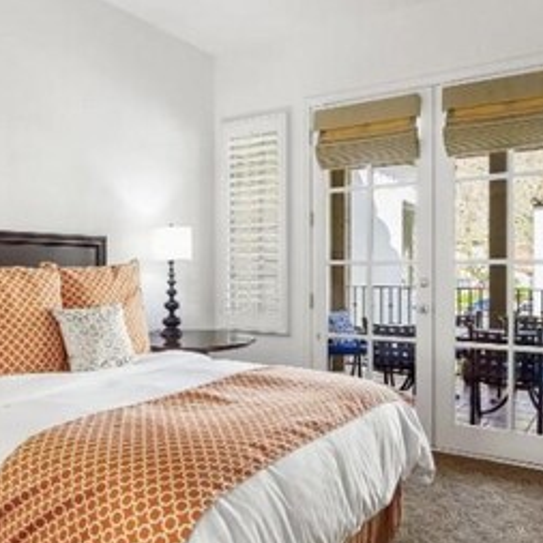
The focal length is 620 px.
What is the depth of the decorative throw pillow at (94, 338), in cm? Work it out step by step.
Endpoints: (86, 306), (104, 369)
Actual span ≈ 28.2 cm
Apparent span = √((104 − 86)² + (369 − 306)²) = 66 px
Distance from the camera = focal length × actual span / apparent span = 620 × 28.2 / 66 = 264.9 cm
